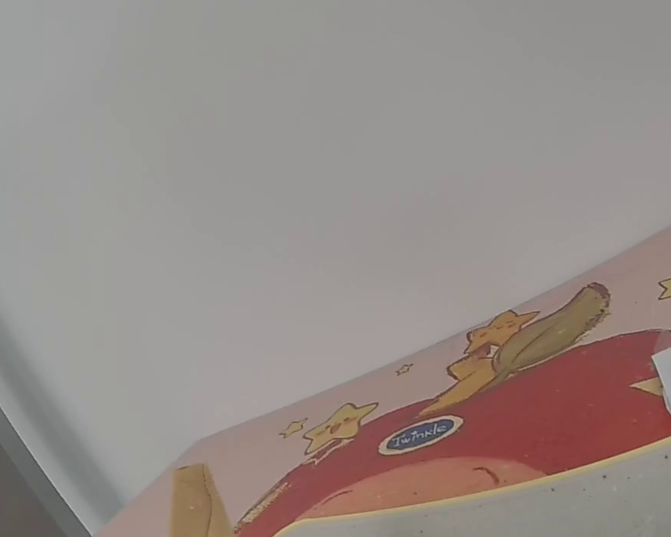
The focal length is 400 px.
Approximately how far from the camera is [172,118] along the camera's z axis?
0.472 meters

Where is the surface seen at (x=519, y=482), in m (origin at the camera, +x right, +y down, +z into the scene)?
(0.097, 0.098, 0.180)

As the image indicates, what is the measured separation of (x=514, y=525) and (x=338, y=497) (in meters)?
0.132

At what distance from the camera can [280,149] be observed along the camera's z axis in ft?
1.454

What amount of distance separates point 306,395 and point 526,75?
432 mm

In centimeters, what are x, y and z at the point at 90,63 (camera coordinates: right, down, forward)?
(-32.7, -31.9, 48.6)

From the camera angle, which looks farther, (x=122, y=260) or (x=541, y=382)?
(x=122, y=260)

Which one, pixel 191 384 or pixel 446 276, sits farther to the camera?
pixel 191 384

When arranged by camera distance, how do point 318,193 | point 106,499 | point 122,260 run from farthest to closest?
1. point 106,499
2. point 122,260
3. point 318,193

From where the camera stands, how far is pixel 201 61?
17.37 inches

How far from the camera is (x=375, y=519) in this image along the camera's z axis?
204 millimetres

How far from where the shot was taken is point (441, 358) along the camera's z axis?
0.389 metres

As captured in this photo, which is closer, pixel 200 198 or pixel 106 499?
pixel 200 198

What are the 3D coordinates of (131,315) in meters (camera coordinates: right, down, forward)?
(-0.331, 0.071, 0.593)

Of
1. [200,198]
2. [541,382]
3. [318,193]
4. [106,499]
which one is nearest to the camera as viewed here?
[541,382]

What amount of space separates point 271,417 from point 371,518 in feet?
1.100

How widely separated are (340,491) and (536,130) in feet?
1.131

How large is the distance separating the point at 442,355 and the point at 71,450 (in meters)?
0.984

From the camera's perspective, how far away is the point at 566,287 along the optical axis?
0.369m

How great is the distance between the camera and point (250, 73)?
42.9 centimetres

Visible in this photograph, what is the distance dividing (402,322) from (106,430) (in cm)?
69.3

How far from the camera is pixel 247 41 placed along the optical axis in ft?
1.377

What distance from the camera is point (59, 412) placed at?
0.784 meters
